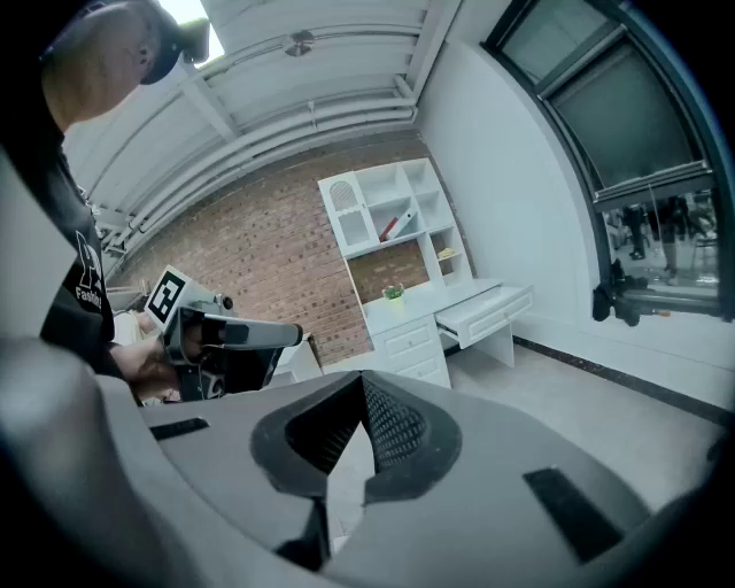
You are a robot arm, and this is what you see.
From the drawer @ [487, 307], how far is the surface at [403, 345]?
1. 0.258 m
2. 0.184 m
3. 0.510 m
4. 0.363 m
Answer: 3. 0.510 m
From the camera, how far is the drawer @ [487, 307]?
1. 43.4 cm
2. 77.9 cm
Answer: 2. 77.9 cm
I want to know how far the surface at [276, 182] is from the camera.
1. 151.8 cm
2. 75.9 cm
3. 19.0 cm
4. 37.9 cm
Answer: 1. 151.8 cm
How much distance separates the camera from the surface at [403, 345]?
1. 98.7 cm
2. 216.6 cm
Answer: 1. 98.7 cm
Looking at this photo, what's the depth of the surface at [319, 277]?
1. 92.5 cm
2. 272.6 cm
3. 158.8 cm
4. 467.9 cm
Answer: 3. 158.8 cm
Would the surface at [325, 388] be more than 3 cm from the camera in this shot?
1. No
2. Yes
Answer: 2. Yes
